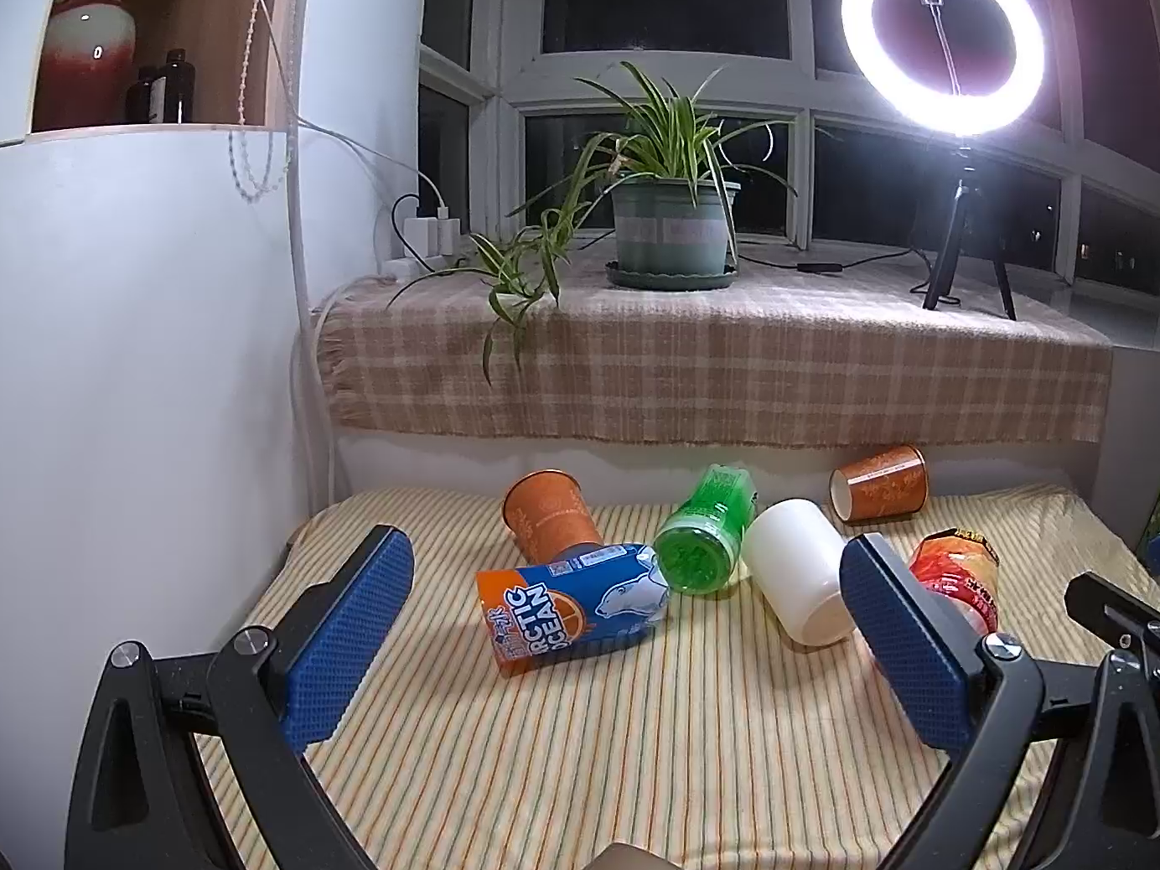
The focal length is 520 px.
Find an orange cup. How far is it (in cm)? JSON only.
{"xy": [550, 516], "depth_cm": 37.8}
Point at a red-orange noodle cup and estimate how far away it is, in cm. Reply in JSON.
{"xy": [960, 587], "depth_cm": 24.1}
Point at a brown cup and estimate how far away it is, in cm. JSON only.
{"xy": [881, 484], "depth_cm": 42.4}
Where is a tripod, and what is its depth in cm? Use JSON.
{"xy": [948, 43], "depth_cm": 40.4}
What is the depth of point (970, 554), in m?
0.275
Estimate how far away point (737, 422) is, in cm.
47.1
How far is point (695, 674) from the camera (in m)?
0.296
